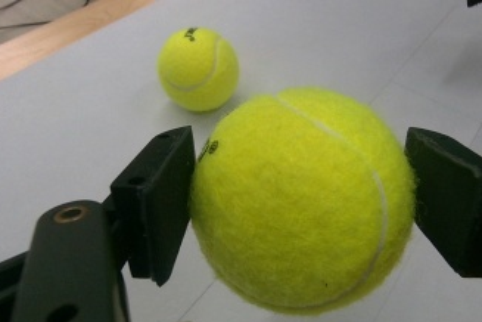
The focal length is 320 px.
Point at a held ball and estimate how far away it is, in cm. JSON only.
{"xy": [301, 200], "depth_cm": 8.2}
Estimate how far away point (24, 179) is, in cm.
24.3
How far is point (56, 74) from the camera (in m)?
0.316
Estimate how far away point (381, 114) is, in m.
0.290
